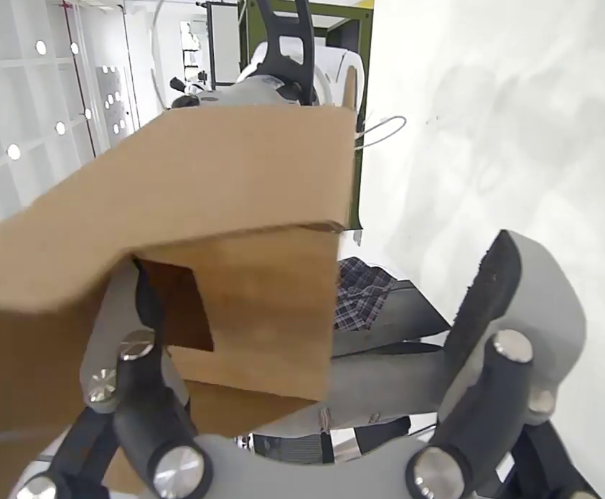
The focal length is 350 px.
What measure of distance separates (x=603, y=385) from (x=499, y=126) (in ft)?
0.84

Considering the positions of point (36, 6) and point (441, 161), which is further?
point (36, 6)

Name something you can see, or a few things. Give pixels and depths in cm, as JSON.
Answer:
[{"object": "worktop", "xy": [591, 89], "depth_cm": 23.7}]

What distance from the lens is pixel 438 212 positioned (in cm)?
47.0

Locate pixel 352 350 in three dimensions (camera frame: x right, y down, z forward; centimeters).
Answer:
(10.9, 23.5, 80.6)

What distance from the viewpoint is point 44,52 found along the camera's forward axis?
17.290 feet

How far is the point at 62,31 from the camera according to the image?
561.4cm

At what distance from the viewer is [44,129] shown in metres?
5.27

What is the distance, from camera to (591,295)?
0.27m

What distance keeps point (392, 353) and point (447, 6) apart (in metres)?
0.70

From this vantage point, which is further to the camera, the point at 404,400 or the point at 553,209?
the point at 404,400

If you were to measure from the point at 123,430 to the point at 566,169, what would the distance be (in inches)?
13.47

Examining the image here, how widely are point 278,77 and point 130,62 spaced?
21.845 ft

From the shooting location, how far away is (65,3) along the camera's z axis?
18.226ft

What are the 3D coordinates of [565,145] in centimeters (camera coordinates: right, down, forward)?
(21.9, -8.7, 26.7)

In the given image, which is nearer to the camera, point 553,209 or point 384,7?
point 553,209

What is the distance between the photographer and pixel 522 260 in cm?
8.0

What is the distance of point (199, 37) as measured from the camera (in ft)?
15.53
